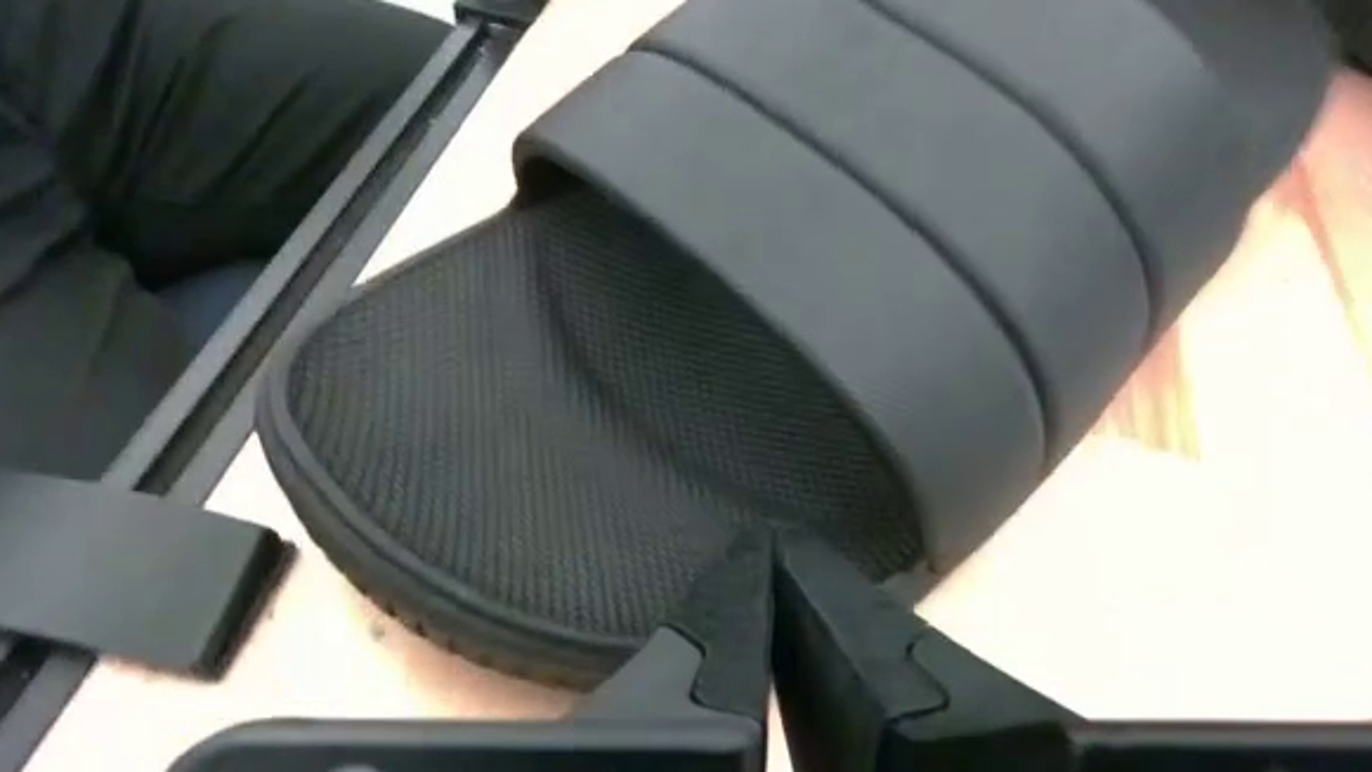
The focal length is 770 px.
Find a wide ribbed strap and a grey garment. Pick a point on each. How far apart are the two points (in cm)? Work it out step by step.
Wide ribbed strap: at (763, 208), depth ~ 10.8 cm
Grey garment: at (154, 121), depth ~ 46.9 cm
Offset in the image plane ~ 37.9 cm
Depth offset = 46.9 - 10.8 = 36.1 cm
Distance = sqrt(offset in the image plane**2 + depth offset**2) = sqrt(37.9**2 + 36.1**2) = 52.3 cm
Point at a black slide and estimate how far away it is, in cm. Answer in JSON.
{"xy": [799, 315], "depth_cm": 10.4}
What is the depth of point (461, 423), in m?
0.12
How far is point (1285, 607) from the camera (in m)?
0.14
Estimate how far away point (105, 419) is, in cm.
37.0
